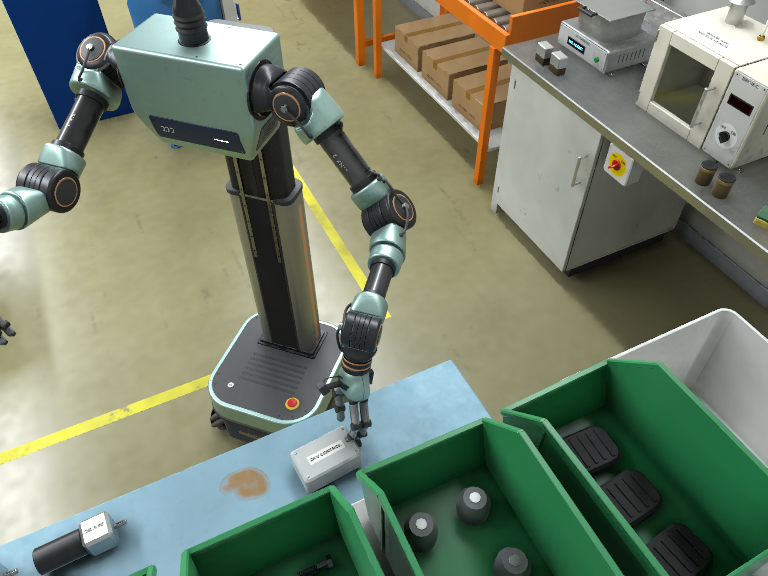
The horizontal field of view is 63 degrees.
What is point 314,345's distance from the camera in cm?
228.1

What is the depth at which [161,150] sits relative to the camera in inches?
141.34

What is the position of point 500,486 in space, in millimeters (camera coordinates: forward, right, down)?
(667, 123, 210)

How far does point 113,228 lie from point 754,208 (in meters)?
2.759

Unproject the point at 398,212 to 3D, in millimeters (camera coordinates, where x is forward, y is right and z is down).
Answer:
(1367, 31, -164)

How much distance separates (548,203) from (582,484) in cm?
228.3

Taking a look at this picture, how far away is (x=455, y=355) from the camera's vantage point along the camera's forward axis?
2598 millimetres

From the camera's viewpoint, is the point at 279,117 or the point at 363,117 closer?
the point at 279,117

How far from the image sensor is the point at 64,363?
8.481 ft

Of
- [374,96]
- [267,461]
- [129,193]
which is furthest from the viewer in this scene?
[374,96]

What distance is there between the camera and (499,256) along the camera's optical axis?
9.805ft

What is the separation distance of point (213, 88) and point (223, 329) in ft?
5.064

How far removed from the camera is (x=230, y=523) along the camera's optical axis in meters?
1.258

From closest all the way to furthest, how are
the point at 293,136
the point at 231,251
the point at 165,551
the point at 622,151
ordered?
the point at 165,551 → the point at 622,151 → the point at 231,251 → the point at 293,136

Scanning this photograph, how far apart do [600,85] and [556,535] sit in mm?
2166

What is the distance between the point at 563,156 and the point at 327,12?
9.794ft

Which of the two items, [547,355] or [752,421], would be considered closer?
[752,421]

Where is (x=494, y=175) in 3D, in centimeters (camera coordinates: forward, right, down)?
(341.1, 59.7, -60.8)

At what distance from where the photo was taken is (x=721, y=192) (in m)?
1.909

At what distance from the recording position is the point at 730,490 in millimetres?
597

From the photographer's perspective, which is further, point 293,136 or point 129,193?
point 293,136

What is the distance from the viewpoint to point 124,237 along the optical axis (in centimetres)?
309.8

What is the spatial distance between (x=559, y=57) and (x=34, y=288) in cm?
246.4
